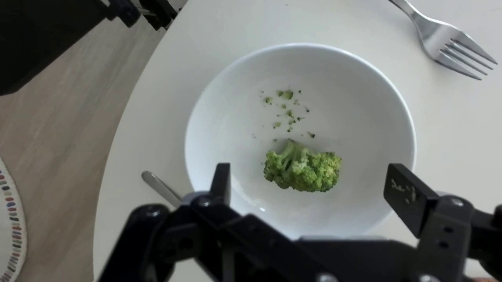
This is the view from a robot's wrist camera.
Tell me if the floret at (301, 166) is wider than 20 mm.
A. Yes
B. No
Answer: A
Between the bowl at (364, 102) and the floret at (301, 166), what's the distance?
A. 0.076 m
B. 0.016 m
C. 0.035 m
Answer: A
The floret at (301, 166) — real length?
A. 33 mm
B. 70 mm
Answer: B
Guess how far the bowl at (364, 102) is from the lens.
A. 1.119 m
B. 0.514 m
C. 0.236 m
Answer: C
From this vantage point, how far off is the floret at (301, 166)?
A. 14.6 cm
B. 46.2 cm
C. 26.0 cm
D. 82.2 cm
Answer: C
